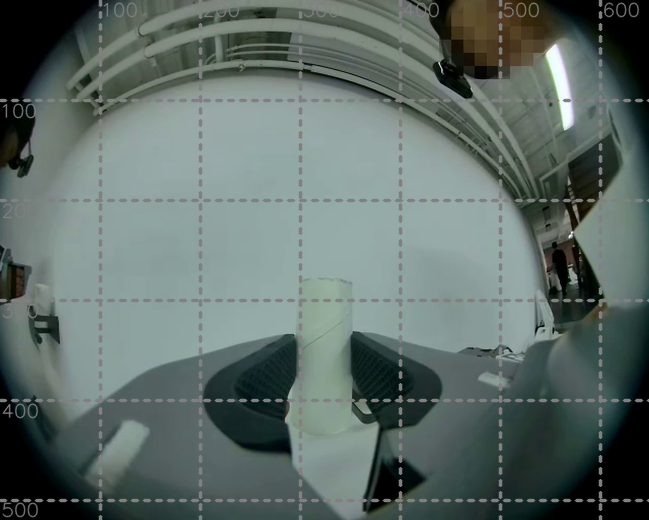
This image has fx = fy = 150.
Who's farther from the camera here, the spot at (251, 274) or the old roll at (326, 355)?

spot at (251, 274)

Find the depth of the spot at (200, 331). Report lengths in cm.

22.0

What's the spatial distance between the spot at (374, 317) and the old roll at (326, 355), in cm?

24.6

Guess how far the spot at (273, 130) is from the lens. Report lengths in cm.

40.6

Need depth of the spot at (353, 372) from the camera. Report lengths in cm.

9.2

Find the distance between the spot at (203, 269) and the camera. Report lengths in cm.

25.2

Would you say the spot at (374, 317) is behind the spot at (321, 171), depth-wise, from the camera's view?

no

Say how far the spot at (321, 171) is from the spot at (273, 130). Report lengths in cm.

24.9

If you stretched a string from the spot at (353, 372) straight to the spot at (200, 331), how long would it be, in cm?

28.8

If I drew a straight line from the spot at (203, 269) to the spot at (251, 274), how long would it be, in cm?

10.1

